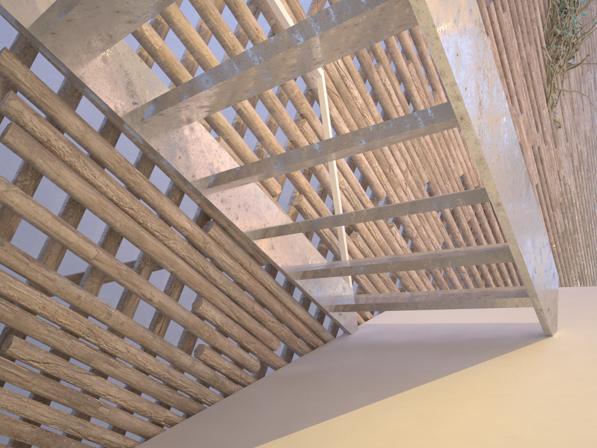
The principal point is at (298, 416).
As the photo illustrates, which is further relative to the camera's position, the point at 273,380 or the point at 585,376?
the point at 273,380

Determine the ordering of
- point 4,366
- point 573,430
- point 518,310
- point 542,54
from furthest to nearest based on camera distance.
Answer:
point 542,54, point 518,310, point 4,366, point 573,430

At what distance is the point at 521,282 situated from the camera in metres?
2.74

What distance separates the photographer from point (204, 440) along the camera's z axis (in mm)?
855

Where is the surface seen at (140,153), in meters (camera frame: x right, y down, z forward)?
(-0.30, -0.51, 0.92)

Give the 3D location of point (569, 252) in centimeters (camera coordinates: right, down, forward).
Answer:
(205, -124, 363)

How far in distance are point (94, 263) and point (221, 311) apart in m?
0.30

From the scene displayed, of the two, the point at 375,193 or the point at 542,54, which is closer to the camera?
the point at 375,193

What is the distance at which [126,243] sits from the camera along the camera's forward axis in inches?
102

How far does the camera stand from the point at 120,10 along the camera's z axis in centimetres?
65

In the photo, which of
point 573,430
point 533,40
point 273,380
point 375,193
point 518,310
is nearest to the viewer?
point 573,430

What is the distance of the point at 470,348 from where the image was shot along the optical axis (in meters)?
1.05

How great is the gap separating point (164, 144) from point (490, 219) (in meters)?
1.85

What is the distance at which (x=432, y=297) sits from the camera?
112cm

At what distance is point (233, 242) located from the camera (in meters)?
1.03

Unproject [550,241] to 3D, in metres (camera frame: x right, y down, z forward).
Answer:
(1.65, -1.15, 3.14)

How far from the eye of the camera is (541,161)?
2.78m

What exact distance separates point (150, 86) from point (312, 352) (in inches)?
26.0

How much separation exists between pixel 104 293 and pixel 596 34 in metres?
3.91

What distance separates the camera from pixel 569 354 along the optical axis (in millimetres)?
915

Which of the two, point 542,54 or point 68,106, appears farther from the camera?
point 542,54

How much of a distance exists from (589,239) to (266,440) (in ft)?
14.5

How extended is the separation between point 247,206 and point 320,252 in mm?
400
